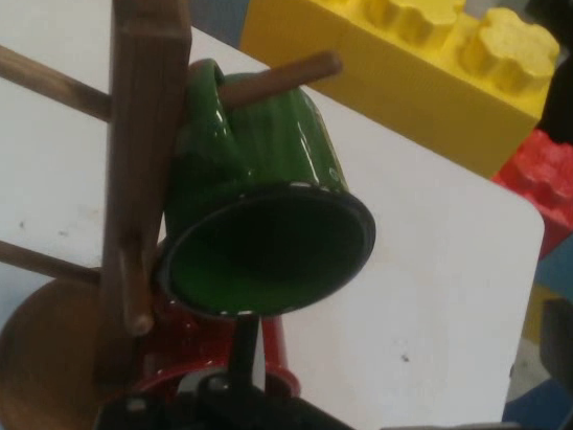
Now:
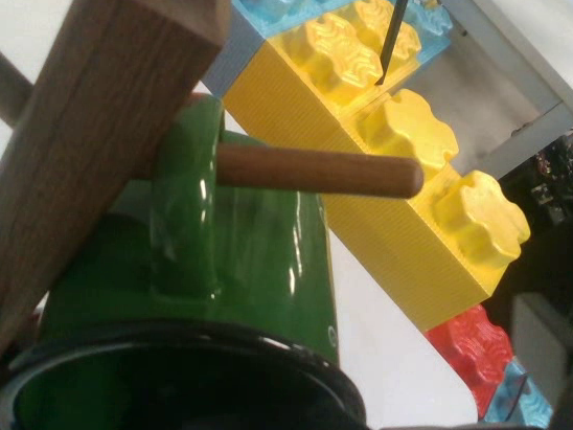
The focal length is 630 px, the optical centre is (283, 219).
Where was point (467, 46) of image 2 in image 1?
out of view
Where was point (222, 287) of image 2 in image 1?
[254, 167]
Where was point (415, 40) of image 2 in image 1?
out of view
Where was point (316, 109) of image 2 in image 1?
[322, 15]
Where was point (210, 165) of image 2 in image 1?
[218, 102]
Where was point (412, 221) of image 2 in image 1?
[445, 80]
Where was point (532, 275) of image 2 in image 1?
out of view
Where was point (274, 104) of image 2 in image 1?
[284, 26]
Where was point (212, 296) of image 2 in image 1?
[249, 174]
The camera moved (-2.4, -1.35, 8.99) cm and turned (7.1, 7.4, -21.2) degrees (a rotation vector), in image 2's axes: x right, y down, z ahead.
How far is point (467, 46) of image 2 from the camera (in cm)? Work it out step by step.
In image 1: out of view, so can't triangulate
Depth ≈ 244.7 cm
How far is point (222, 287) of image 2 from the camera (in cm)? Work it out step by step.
In image 1: (254, 167)
Lens distortion: small
Corrected for the turn = (254, 167) rotated by (-7.1, -7.4, 21.2) degrees = (180, 221)
Disparity in y = 221 − 287 = -66 px
Pixels from centre = 221 − 219 = 2 px
Depth = (focal length × move down − pixels from centre × move ahead) / disparity = (630 × (-1.35) − 2 × 8.99) / (-66) = (-850.5 − 17.98) / (-66) = -868.48 / (-66) = 13.2 cm
